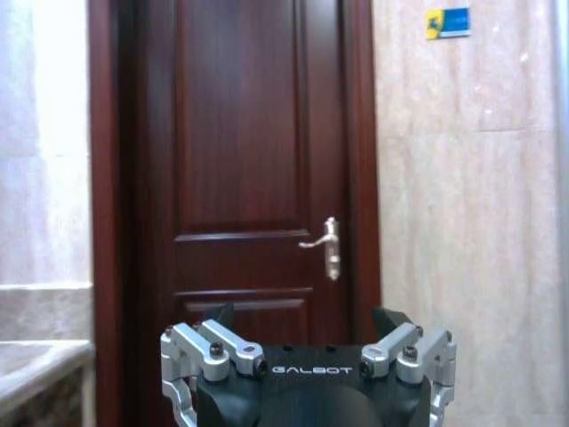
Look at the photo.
Give the depth of the spot at pixel x=394, y=272 relative to the camera.
Roughly 30.9 inches.
Measure how far the spot at pixel x=472, y=173 and the spot at pixel x=486, y=172 are from each other.
About 1.5 inches.
depth of the spot at pixel x=77, y=70
It's about 34.0 inches away.
Give me the range from the camera to the spot at pixel x=486, y=172.
It's about 30.8 inches away.
